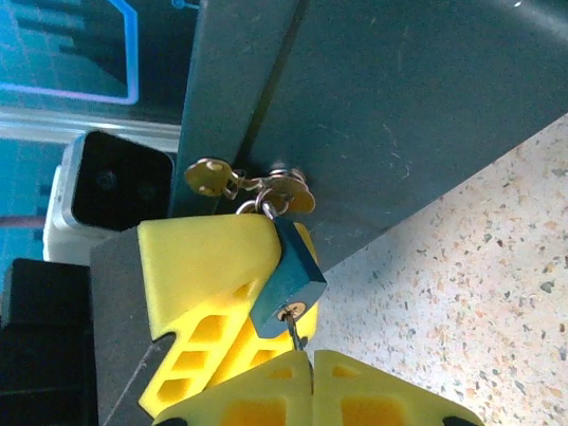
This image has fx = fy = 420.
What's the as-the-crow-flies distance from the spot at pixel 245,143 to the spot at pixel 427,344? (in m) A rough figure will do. 0.11
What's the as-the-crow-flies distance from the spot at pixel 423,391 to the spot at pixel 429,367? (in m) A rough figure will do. 0.10
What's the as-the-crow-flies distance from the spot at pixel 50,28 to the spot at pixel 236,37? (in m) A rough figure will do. 0.67
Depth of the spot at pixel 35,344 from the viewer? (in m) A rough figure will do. 0.13
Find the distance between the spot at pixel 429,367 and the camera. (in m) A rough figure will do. 0.16
